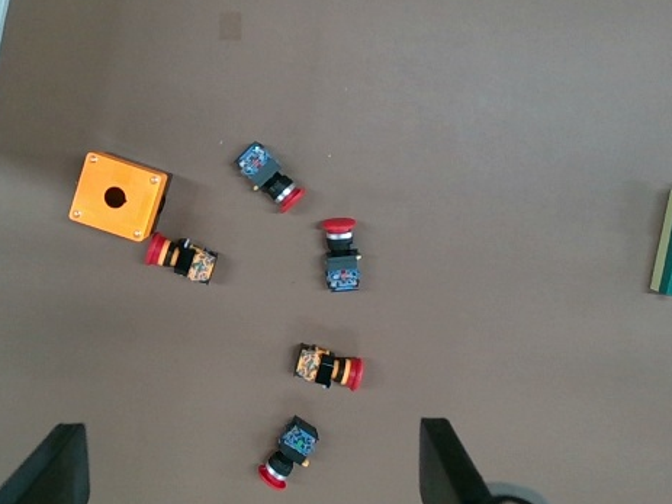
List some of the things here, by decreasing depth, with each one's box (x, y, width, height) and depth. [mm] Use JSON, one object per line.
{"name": "small toy figure", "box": [257, 415, 62, 74], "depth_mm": 642}
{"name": "small toy figure", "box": [295, 344, 69, 47], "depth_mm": 632}
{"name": "small toy figure", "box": [321, 218, 40, 74], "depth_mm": 617}
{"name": "small toy figure", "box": [145, 232, 73, 53], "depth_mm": 606}
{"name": "small toy figure", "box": [235, 142, 71, 70], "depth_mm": 598}
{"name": "small toy figure", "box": [70, 153, 101, 90], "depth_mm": 570}

